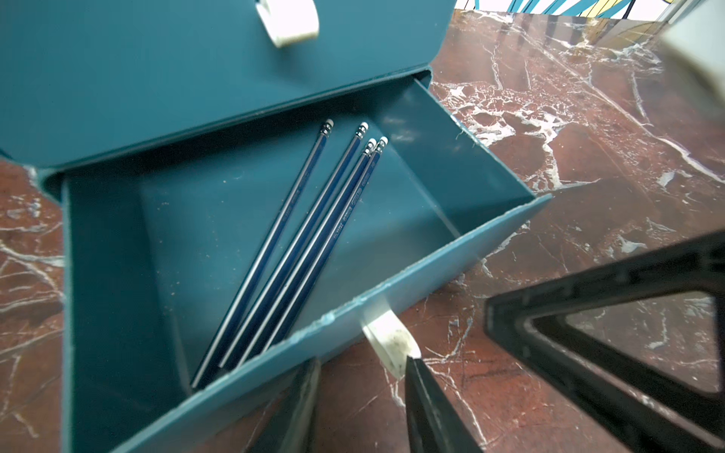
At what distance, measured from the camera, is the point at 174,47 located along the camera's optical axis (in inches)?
3.18

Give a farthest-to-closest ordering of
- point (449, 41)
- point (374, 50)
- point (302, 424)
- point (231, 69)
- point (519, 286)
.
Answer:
point (449, 41)
point (519, 286)
point (374, 50)
point (231, 69)
point (302, 424)

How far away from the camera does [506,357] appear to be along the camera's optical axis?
5.82 inches

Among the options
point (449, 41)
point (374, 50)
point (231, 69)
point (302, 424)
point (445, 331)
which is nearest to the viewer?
point (302, 424)

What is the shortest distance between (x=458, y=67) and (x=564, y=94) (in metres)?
0.13

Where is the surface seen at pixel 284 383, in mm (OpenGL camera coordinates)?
(-34, -65, -112)

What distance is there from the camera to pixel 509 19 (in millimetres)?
405

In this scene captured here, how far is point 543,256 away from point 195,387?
8.99 inches

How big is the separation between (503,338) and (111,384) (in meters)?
0.14

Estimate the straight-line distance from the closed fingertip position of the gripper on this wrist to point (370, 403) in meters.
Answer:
0.05

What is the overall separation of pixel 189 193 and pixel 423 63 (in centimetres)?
16.6

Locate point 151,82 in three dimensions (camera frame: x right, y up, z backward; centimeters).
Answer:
(-7.0, 4.4, -8.4)

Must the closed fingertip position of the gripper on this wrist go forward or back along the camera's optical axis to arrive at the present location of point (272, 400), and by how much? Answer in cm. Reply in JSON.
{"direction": "forward", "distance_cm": 2.6}

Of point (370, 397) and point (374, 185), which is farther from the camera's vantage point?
point (374, 185)

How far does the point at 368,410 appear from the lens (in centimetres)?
12.7

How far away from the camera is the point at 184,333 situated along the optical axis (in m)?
0.13

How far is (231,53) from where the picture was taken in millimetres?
90

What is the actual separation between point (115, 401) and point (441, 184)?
181mm

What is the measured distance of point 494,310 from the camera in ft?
0.35

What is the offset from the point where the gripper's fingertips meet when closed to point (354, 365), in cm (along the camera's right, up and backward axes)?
(-0.4, -2.0, -4.1)

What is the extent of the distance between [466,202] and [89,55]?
17.2cm

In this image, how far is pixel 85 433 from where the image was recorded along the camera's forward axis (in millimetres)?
67

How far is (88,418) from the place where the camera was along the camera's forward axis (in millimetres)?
70

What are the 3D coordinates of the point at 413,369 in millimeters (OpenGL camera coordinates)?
(17, -46, -86)

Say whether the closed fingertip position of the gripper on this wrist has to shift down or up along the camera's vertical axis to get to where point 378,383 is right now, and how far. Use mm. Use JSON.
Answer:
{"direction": "down", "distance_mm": 27}

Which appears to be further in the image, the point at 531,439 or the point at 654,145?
the point at 654,145

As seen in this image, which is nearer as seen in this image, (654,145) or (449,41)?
(654,145)
